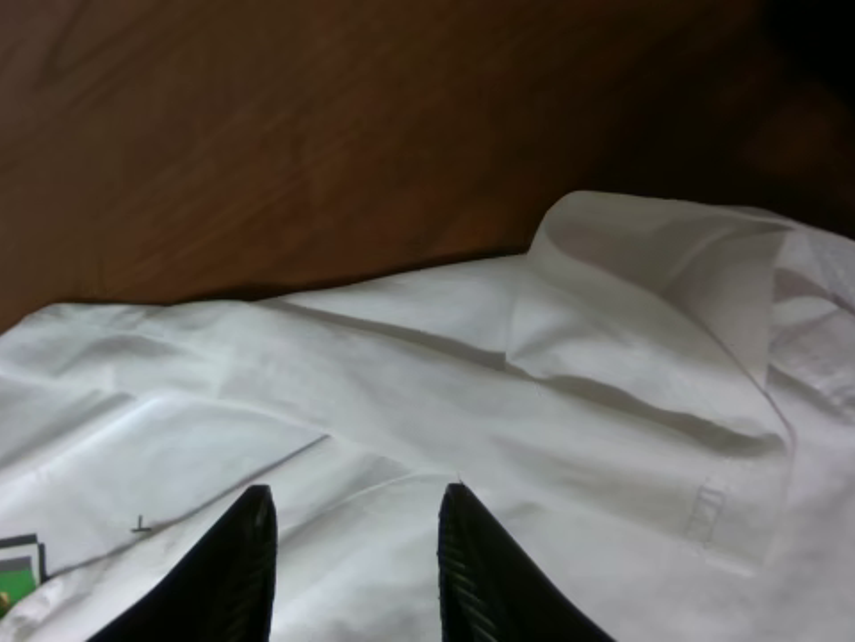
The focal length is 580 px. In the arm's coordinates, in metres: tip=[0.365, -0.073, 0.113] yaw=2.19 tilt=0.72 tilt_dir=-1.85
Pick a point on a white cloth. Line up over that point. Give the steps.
White cloth: pixel (661, 375)
Where the gripper would land: (521, 458)
Gap right in the image ~ 0.043 m
Gap up in the image ~ 0.027 m
Image right, in the arm's axes = (cos(yaw), sin(yaw)) = (cos(2.19), sin(2.19)) = (-0.580, 0.814)
Image up, in the arm's axes = (-sin(yaw), cos(yaw)) = (-0.814, -0.580)
Move = gap right * image right + gap up * image up = 0.043 * (-0.580, 0.814) + 0.027 * (-0.814, -0.580) = (-0.047, 0.019) m
Target = tip + move = (0.365, -0.073) + (-0.047, 0.019) = (0.318, -0.054) m
Length of the move = sqrt((-0.047)**2 + 0.019**2) = 0.051 m
Lined up to begin with (within 0.02 m)? 0.051 >= 0.02, so no
